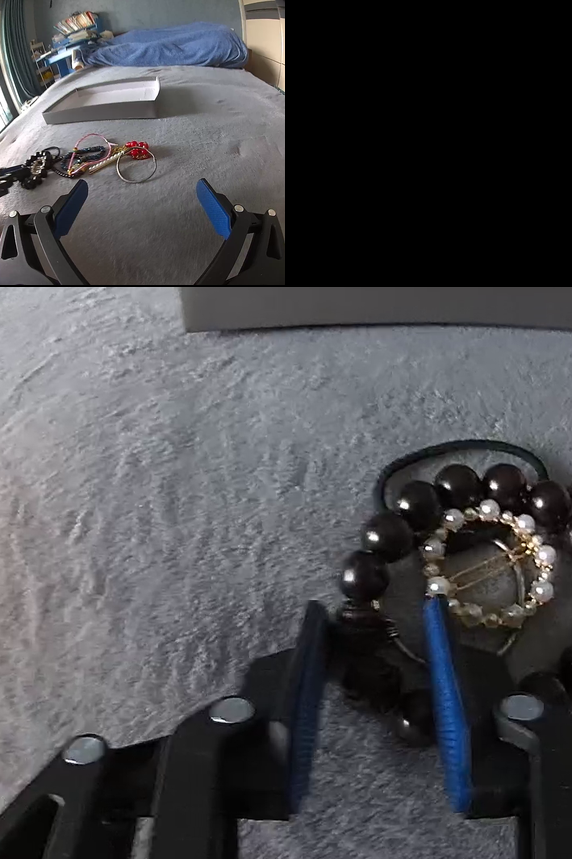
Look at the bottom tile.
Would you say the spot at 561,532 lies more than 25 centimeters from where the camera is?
No
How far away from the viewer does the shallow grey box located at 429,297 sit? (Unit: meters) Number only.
0.191
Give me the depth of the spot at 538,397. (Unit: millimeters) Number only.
177
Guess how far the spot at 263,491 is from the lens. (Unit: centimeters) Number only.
15.4
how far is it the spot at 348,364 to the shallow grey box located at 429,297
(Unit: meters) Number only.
0.052
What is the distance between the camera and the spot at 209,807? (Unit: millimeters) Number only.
63
